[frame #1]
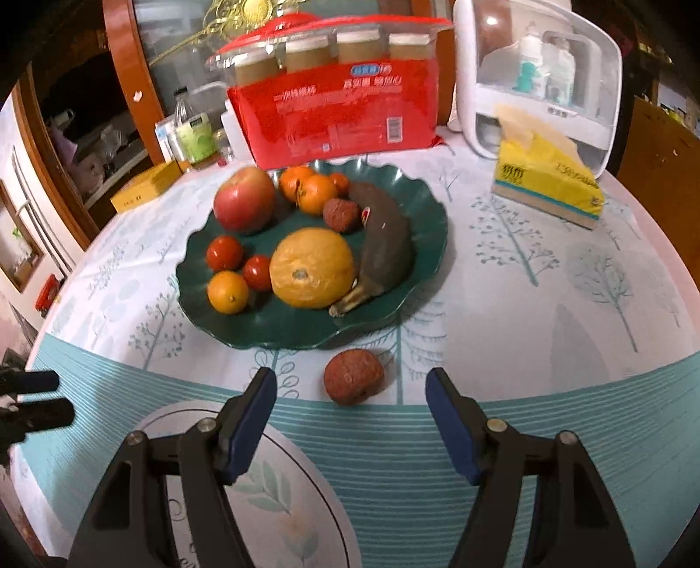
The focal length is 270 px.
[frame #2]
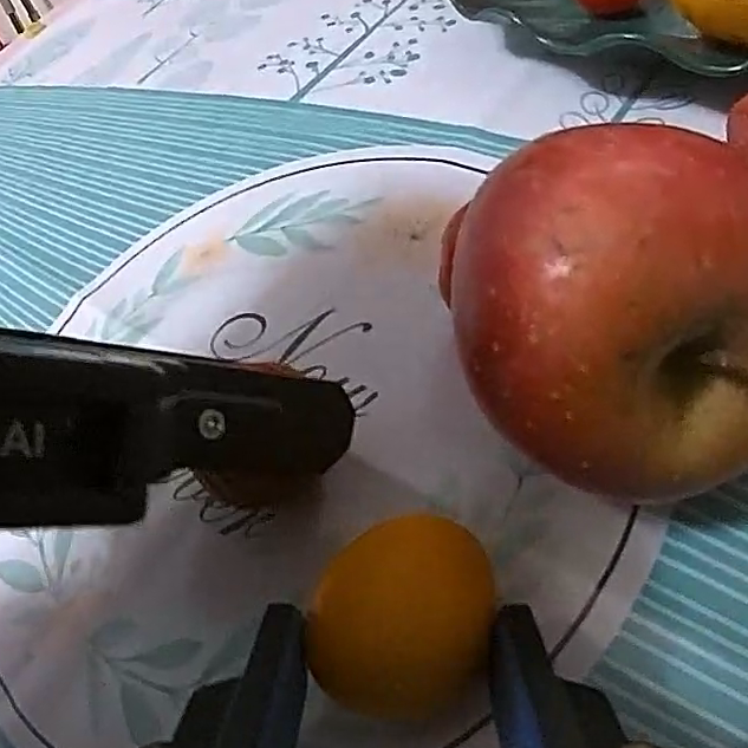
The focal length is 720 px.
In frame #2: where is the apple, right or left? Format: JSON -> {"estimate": "right"}
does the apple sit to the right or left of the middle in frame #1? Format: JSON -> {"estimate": "left"}
